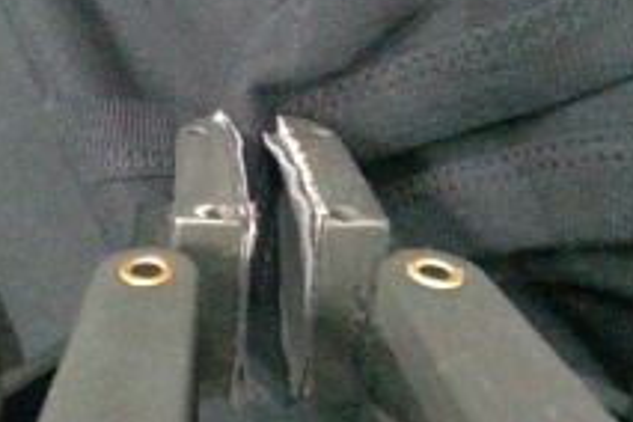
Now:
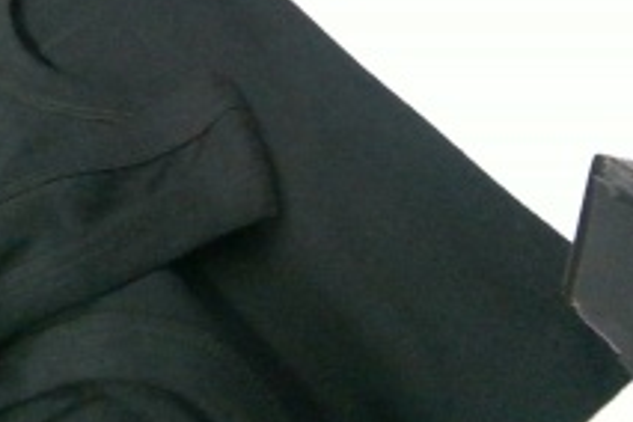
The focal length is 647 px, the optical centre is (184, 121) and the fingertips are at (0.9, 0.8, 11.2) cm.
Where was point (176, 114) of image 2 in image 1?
out of view
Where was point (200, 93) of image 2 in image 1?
out of view
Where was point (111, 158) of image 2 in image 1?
out of view
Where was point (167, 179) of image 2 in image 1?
out of view
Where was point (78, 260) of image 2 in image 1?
[524, 43]
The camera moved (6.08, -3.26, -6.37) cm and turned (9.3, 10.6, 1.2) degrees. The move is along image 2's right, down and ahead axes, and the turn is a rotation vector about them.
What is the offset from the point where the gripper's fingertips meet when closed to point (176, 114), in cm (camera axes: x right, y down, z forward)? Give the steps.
Same point in image 1: out of view, so can't triangulate
Depth ≈ 19.6 cm
Right of the camera = (x - centre x) × depth / focal length = (176 - 184) × 19.6 / 647 = -0.2 cm
Down from the camera = (y - centre y) × depth / focal length = (114 - 121) × 19.6 / 647 = -0.2 cm
From the fingertips = (right, down, depth) - fingertips = (-0.2, -0.2, 19.6) - (0.9, 0.8, 11.2) = (-1.1, -1.0, 8.4) cm
Between the fingers? no
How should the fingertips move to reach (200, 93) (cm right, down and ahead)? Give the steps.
Same point in image 1: out of view, so can't triangulate
Depth ≈ 20.0 cm
Right of the camera = (x - centre x) × depth / focal length = (200 - 184) × 20.0 / 647 = 0.5 cm
Down from the camera = (y - centre y) × depth / focal length = (93 - 121) × 20.0 / 647 = -0.9 cm
From the fingertips = (right, down, depth) - fingertips = (0.5, -0.9, 20.0) - (0.9, 0.8, 11.2) = (-0.4, -1.7, 8.8) cm
Between the fingers? no
